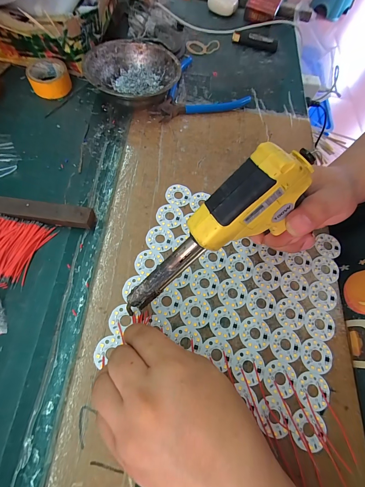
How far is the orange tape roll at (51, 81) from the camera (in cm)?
35.1
